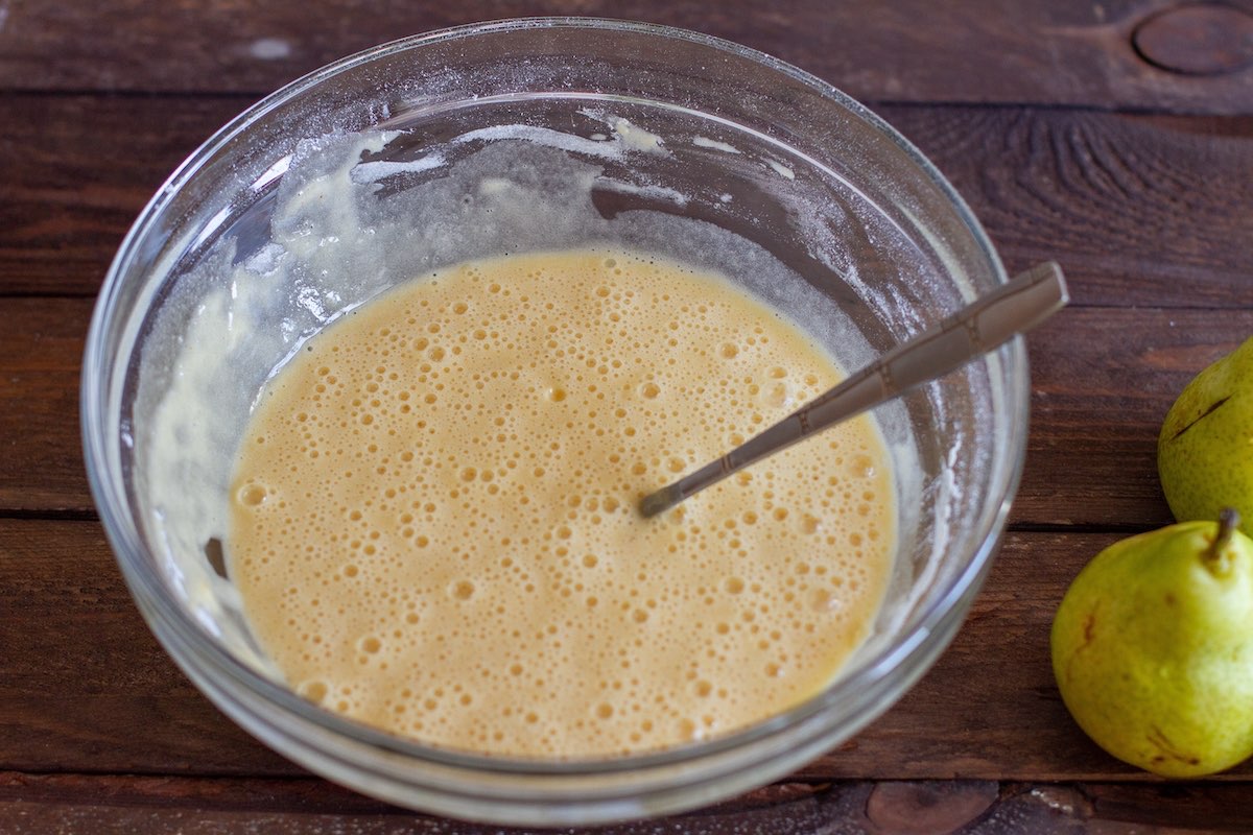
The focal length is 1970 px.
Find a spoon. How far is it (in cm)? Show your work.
Position in the image: (891, 374)
Edge pixels: (643, 513), (1064, 280)
Size in the image = √((1064 - 643)² + (513 - 280)²) = 481 px
Actual size ≈ 10.1 cm
Depth = focal length × actual size / size in the image = 1970 × 10.1 / 481 = 41.4 cm
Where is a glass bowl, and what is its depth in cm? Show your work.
Position in the image: (645, 192)
Edge pixels: (89, 372), (1021, 342)
Size in the image = √((1021 - 89)² + (372 - 342)²) = 932 px
Actual size ≈ 23.4 cm
Depth = focal length × actual size / size in the image = 1970 × 23.4 / 932 = 49.5 cm
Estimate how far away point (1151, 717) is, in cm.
44.1
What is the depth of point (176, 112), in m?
0.57
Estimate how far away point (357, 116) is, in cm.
50.8
